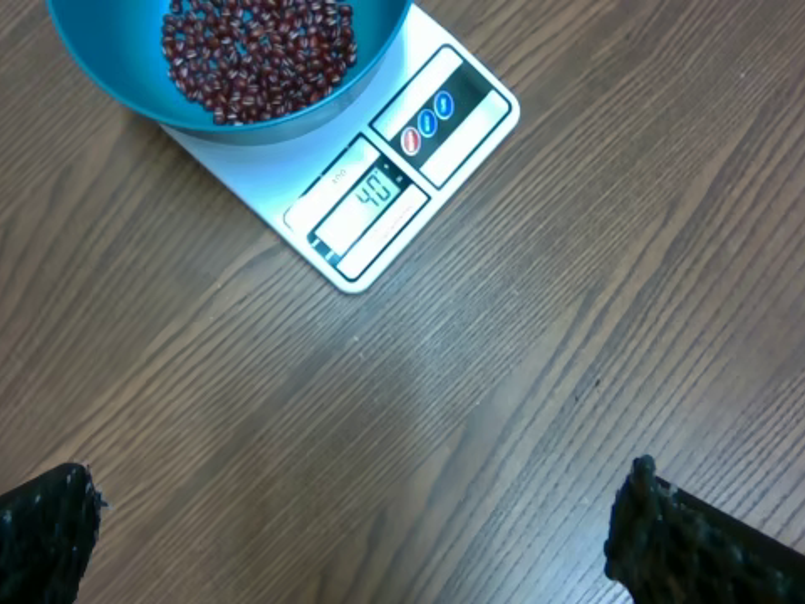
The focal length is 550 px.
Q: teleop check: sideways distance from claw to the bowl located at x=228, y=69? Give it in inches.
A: left by 2.8 inches
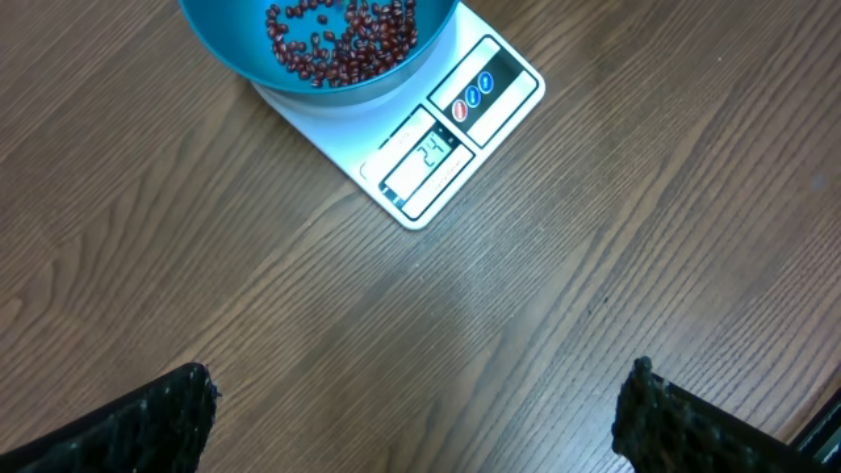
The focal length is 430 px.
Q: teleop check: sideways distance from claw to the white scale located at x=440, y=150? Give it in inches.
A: right by 0.5 inches
